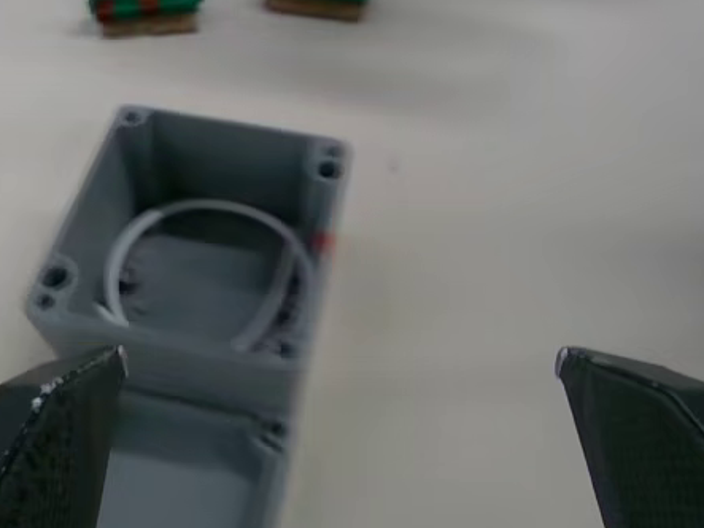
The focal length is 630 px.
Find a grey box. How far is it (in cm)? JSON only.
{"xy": [208, 275], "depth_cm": 21.2}
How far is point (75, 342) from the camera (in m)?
0.17
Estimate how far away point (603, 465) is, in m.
0.09
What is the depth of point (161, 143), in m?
0.21
